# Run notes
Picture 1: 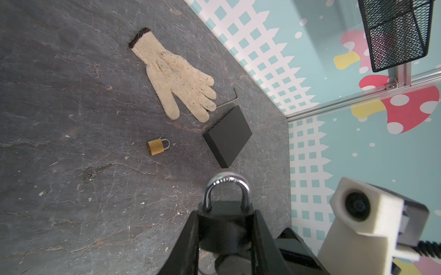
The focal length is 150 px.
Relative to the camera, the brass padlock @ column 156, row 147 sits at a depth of 28.2 cm.
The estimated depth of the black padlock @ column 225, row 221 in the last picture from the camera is 7.8 cm.
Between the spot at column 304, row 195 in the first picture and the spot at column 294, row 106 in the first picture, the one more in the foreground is the spot at column 304, row 195 in the first picture.
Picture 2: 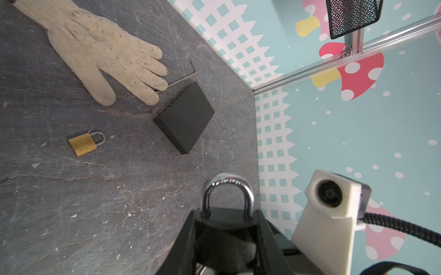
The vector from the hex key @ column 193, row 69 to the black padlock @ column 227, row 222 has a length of 44.2 cm.
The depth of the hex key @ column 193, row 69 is 45.1 cm.
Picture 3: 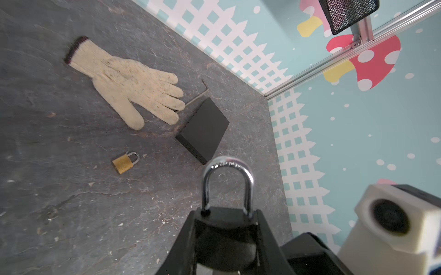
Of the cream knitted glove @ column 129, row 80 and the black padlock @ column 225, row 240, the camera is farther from the cream knitted glove.
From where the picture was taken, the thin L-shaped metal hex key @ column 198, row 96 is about 45.3 cm away.
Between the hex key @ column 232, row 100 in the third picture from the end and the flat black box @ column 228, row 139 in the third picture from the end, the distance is 14.3 cm.
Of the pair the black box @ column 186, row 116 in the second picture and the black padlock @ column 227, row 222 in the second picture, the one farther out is the black box.
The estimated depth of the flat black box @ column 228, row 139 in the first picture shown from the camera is 40.8 cm.
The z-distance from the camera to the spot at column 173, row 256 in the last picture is 6.1 cm.
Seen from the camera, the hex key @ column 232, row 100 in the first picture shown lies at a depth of 49.4 cm.
